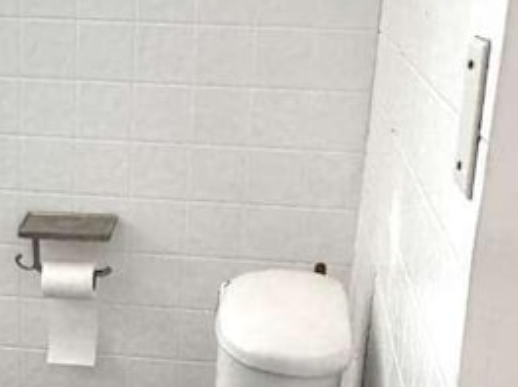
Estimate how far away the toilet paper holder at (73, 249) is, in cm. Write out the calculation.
Edge pixels: (16, 234), (115, 234)
Real size ≈ 20.8 cm
Size in the image = 115 - 16 = 99 px
Focal length ≈ 1150 px
Distance = focal length · real size / size in the image = 1150 · 20.8 / 99 = 241.6 cm
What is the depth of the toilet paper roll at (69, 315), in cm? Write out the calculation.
Edge pixels: (67, 262), (73, 367)
Real size ≈ 23.0 cm
Size in the image = √((73 - 67)² + (367 - 262)²) = 105 px
Distance = focal length · real size / size in the image = 1150 · 23.0 / 105 = 251.9 cm
